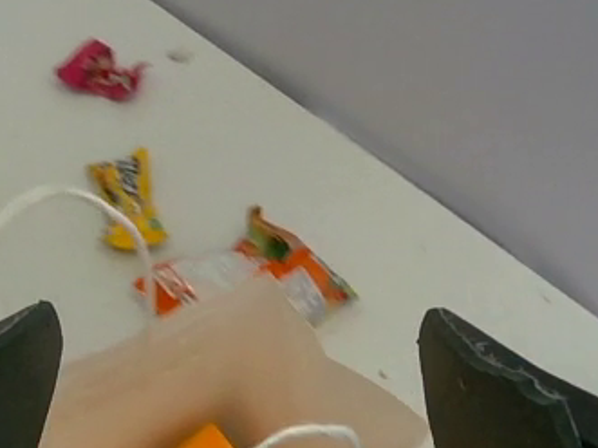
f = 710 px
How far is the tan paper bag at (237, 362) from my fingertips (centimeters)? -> 23.8 cm.
